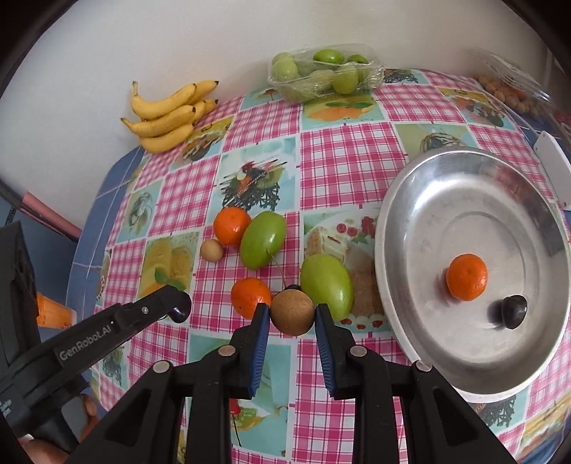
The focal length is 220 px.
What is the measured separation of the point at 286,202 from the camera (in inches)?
9.07

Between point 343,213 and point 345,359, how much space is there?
155 mm

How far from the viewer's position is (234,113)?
34.9cm

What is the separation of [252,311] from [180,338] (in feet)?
0.37

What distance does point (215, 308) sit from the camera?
0.21 meters

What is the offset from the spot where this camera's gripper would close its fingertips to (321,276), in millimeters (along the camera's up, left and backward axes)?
(19, -22, -28)

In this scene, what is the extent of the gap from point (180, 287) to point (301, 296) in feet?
0.60

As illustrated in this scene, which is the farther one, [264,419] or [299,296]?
[264,419]

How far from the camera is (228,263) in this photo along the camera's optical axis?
0.23 m

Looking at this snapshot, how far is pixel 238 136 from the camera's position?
30.2 cm

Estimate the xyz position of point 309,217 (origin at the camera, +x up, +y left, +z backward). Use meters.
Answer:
(0.034, -0.020, -0.215)

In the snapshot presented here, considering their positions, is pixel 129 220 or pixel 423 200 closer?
pixel 423 200

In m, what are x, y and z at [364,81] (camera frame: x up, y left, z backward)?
(0.253, -0.112, -0.240)

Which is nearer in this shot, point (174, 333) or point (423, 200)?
point (423, 200)

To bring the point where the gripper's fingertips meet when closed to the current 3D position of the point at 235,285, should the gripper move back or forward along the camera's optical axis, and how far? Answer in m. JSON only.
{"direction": "forward", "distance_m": 0.052}

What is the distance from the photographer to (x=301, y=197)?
227mm

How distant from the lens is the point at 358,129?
237 mm

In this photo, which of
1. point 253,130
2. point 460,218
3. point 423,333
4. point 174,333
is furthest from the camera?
point 253,130

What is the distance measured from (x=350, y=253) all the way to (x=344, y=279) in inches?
1.67

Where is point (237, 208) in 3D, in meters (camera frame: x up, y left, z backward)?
(0.043, 0.052, -0.212)

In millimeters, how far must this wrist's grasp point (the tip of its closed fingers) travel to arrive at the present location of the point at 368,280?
82

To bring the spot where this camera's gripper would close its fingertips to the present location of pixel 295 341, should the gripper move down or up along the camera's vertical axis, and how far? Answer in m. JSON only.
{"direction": "down", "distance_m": 0.040}

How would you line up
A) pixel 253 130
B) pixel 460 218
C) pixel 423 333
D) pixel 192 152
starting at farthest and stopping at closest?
pixel 192 152 → pixel 253 130 → pixel 460 218 → pixel 423 333

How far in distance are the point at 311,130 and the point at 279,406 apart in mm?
316

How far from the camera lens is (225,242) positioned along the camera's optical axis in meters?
0.21

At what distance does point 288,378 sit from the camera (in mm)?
166
